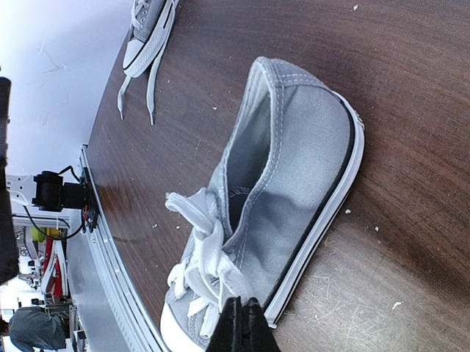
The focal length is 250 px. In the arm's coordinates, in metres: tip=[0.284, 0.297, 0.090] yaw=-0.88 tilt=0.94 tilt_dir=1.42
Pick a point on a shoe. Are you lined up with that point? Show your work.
Shoe: pixel (152, 16)
Going straight down, the gripper lands at: (323, 276)
Error right in the picture ≈ -0.204 m
Error up in the picture ≈ 0.351 m
Picture right, in the arm's axes = (cos(yaw), sin(yaw)) = (cos(-0.88), sin(-0.88)) = (0.637, -0.771)
Picture up, in the arm's axes = (-sin(yaw), cos(yaw)) = (0.771, 0.637)
Move = error right × picture right + error up × picture up = -0.204 × (0.637, -0.771) + 0.351 × (0.771, 0.637) = (0.141, 0.381) m
Target = tip + move = (0.284, 0.297) + (0.141, 0.381) = (0.425, 0.678) m
Distance to move = √(0.141² + 0.381²) = 0.406 m
Lined up (within 0.02 m)? 0.406 ≥ 0.02, so no
